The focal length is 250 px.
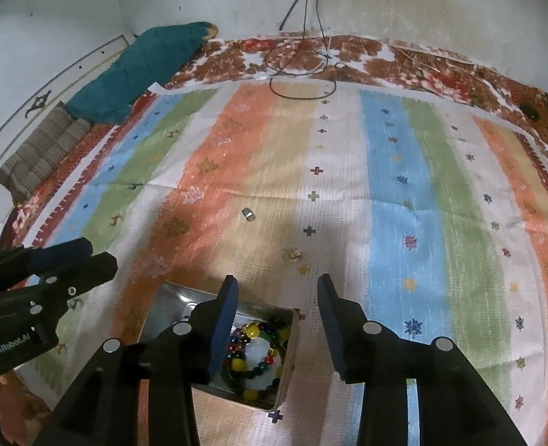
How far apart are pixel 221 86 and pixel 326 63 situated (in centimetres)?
32.8

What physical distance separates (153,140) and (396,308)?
22.51 inches

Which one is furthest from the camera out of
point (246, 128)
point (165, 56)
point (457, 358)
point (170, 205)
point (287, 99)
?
point (165, 56)

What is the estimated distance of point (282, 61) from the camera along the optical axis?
25.91 inches

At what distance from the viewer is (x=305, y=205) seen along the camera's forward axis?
1.120 feet

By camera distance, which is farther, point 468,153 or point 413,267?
point 468,153

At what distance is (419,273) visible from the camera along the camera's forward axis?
0.861ft

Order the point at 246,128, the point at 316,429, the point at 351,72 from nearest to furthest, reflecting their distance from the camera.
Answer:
1. the point at 316,429
2. the point at 246,128
3. the point at 351,72

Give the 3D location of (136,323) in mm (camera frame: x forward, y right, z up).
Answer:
(251, -171, -123)

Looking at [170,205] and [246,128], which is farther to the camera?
[246,128]

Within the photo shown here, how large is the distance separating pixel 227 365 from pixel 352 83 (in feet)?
2.250

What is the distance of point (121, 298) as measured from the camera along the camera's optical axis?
0.893 feet

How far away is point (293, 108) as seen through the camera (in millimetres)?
500

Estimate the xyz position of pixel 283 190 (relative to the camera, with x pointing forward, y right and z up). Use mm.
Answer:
(363, 15, 49)

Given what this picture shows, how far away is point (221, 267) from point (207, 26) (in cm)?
102.5

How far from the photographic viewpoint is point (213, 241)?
0.323 meters

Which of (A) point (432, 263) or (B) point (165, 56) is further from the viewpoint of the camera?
(B) point (165, 56)

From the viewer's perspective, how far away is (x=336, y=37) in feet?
2.241

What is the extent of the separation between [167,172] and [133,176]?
8.6cm

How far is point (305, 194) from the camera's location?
0.352 m

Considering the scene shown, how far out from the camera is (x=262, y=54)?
0.703 meters

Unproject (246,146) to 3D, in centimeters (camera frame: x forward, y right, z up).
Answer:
(43.5, -5.2, 14.0)

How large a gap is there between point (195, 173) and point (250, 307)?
0.901 feet
